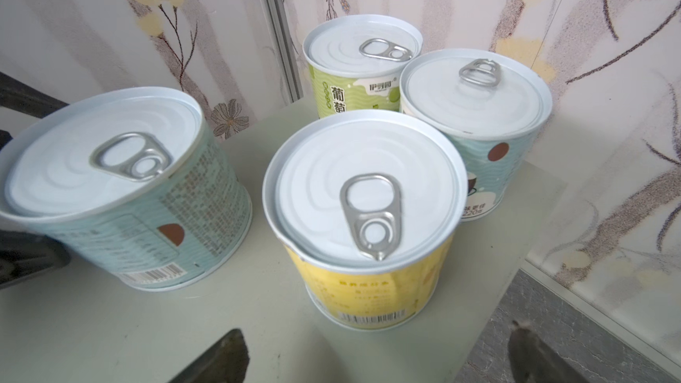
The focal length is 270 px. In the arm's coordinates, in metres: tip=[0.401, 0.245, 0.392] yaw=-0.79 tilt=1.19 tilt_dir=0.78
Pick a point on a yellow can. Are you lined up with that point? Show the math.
Yellow can: at (366, 219)
Going straight down, the gripper lands at: (374, 364)
Gap right in the picture ≈ -0.003 m
Gap up in the picture ≈ 0.030 m
Picture right, in the arm's axes = (cos(yaw), sin(yaw)) = (cos(-0.79), sin(-0.79)) = (0.704, -0.710)
Picture up, in the arm's axes = (-sin(yaw), cos(yaw)) = (0.710, 0.704)
Move = gap right × picture right + gap up × picture up = -0.003 × (0.704, -0.710) + 0.030 × (0.710, 0.704) = (0.019, 0.023) m
New position = tip + move = (0.401, 0.245) + (0.019, 0.023) = (0.420, 0.268) m
Distance to move = √(0.019² + 0.023²) = 0.030 m
Lined up (within 0.02 m)? 0.030 ≥ 0.02, so no
